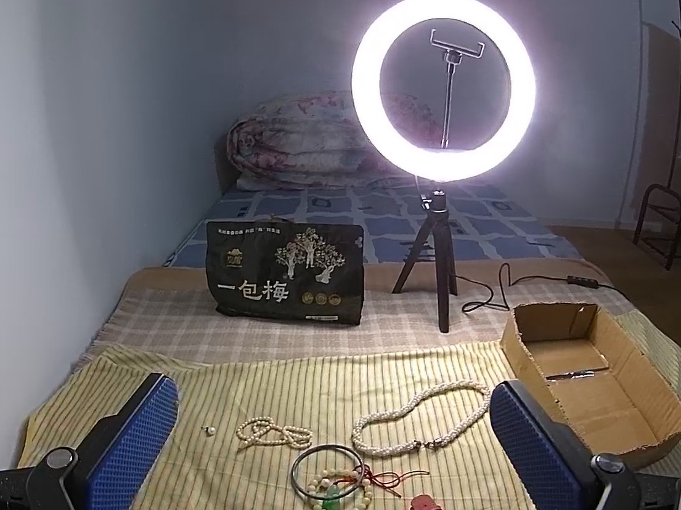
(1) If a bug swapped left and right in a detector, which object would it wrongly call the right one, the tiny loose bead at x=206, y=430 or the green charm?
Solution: The tiny loose bead
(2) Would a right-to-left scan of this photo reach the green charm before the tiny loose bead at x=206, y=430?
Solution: Yes
